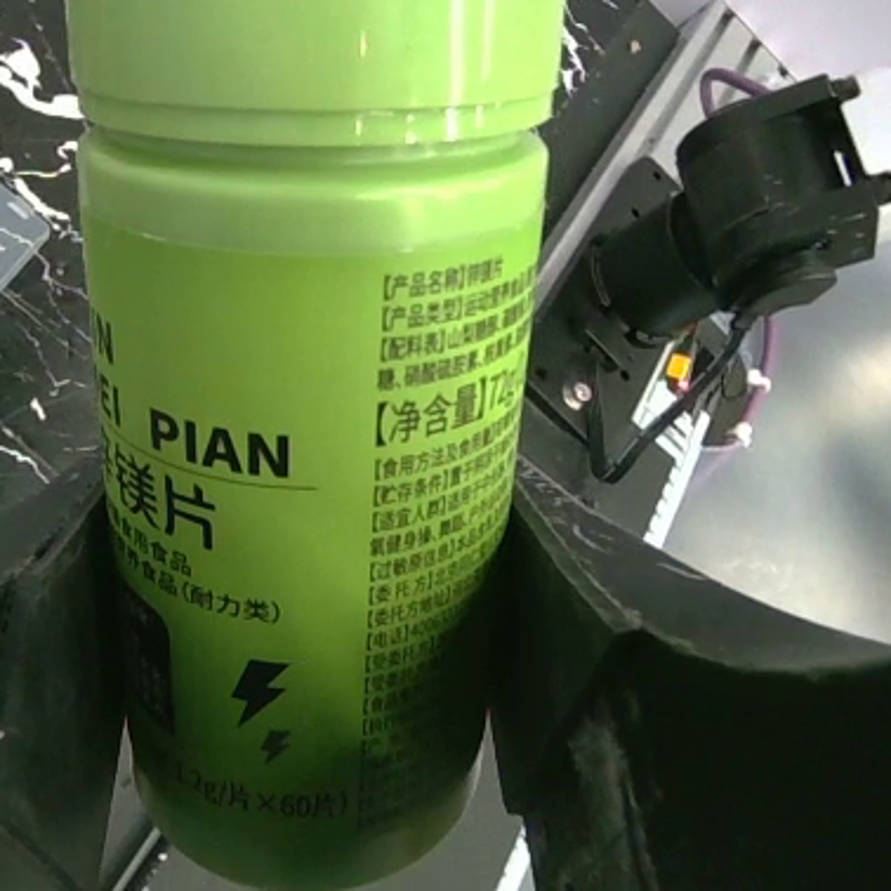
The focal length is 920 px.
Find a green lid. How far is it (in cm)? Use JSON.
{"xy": [345, 24], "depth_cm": 7.1}
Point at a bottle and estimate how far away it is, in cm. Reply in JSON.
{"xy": [312, 88], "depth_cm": 7.3}
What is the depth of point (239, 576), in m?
0.092
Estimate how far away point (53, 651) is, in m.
0.092
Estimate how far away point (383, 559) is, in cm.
9.2
